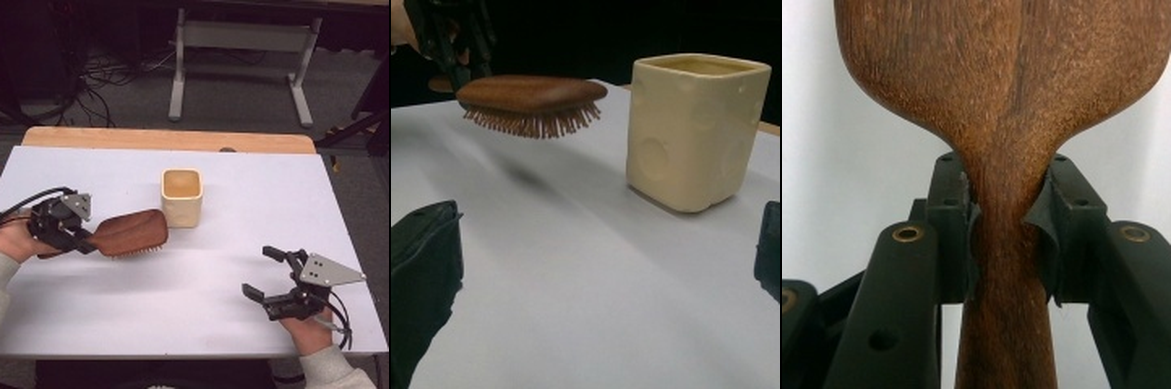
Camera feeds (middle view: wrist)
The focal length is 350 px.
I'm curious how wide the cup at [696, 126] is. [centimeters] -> about 9.7 cm
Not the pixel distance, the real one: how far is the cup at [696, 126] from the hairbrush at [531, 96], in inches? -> about 4.7 in
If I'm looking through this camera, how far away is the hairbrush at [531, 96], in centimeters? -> about 25.6 cm
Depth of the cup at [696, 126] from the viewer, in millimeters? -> about 237 mm
